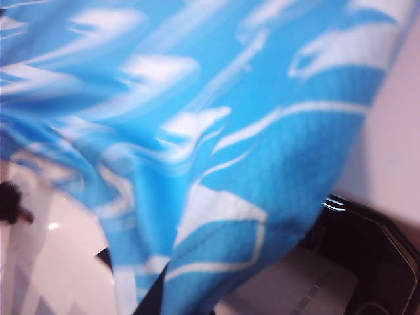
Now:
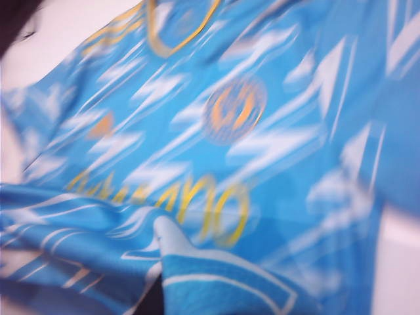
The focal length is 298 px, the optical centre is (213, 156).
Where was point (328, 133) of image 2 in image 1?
out of view
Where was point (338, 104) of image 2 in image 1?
out of view
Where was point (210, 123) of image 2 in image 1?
out of view
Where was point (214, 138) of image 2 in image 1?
out of view
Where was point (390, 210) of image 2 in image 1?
out of view
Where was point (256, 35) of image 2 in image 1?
out of view
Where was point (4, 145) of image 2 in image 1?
out of view
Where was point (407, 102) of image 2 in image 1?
out of view
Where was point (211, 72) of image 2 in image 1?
out of view
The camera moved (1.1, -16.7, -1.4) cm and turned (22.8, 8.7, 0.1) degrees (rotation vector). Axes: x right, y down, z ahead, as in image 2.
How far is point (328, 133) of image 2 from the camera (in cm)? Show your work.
Same point in image 1: out of view, so can't triangulate
Depth ~ 27.2 cm
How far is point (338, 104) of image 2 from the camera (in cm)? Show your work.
Same point in image 1: out of view, so can't triangulate
Depth ~ 27.7 cm
